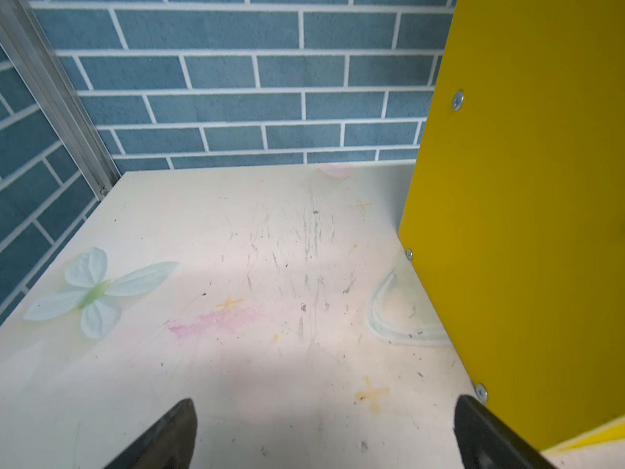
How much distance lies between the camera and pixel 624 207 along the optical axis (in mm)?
91

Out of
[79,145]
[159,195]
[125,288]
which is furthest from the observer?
[79,145]

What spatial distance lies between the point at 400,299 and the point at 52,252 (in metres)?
0.437

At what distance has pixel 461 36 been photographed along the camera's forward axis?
17.6cm

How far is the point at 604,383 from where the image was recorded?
0.096 meters

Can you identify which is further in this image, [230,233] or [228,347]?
[230,233]

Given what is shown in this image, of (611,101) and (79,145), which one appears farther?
(79,145)

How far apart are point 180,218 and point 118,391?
0.630 ft

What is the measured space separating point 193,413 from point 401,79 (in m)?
0.442

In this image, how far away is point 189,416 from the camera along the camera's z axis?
0.276 ft

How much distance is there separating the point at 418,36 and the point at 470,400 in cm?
42.2

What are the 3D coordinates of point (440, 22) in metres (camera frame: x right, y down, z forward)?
(0.169, -0.257, 0.359)

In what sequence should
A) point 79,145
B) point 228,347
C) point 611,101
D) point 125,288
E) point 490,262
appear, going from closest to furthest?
point 611,101 < point 490,262 < point 228,347 < point 125,288 < point 79,145

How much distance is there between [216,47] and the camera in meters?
0.362

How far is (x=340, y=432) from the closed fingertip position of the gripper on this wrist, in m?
0.092

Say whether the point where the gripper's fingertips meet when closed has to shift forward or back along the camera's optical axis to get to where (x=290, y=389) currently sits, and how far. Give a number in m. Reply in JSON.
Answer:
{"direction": "forward", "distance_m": 0.089}

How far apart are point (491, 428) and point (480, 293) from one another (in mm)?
117

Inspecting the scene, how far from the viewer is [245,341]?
0.208 meters

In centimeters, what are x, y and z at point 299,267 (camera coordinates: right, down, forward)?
(-1.3, 3.3, 26.6)

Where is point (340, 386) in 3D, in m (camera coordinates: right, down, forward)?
(0.020, 0.101, 0.179)

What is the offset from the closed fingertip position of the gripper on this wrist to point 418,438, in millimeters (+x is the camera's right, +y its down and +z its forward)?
(63, 61, 64)

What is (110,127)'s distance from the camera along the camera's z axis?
41.3 cm

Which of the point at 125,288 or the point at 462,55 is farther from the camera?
the point at 125,288

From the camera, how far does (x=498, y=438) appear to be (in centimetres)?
6.4

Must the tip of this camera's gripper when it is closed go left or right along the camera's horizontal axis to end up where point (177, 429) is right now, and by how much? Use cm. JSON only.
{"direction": "left", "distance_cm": 4.4}

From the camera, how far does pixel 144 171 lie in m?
0.416

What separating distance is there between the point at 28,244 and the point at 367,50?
479 mm
